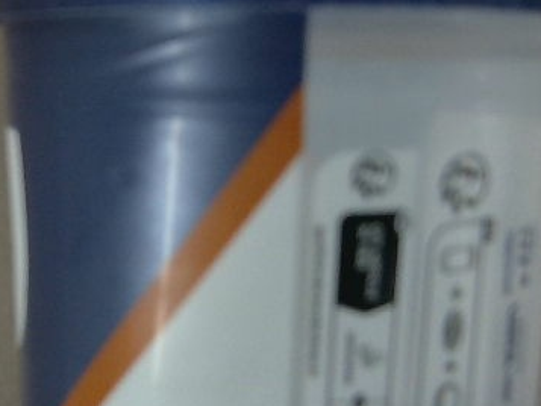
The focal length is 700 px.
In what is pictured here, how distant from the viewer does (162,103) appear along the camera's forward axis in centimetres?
8.4

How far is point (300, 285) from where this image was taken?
8.7cm

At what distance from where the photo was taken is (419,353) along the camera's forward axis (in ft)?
0.308

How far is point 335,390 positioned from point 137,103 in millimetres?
43

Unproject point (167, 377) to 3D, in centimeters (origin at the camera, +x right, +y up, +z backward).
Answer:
(-1.3, -2.2, -8.8)

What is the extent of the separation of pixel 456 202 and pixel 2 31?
0.365ft

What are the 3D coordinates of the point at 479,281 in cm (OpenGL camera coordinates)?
(2.8, -1.0, -9.9)

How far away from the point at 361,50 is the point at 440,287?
0.032 meters

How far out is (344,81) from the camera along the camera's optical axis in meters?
0.084

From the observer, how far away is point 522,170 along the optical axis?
10.3 cm

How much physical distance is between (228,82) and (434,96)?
0.084 feet

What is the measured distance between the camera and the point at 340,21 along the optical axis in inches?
3.27

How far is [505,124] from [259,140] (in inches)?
1.42

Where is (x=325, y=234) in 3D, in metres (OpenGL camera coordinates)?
(0.007, -0.004, -0.087)

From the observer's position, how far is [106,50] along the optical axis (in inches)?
3.34

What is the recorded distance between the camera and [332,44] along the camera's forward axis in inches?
3.28

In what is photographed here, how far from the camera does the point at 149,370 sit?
8.8 cm
